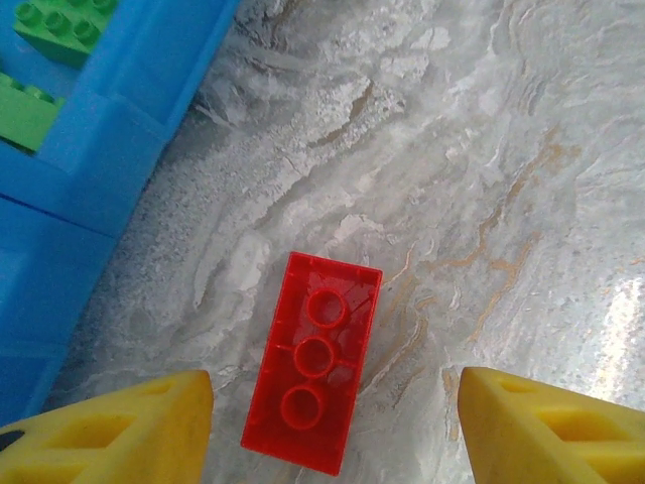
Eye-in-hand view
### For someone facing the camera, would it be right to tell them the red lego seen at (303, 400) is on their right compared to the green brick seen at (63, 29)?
no

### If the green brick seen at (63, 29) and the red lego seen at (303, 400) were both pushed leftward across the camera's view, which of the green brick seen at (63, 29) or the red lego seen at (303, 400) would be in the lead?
the green brick

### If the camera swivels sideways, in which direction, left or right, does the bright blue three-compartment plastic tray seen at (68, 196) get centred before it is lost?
left

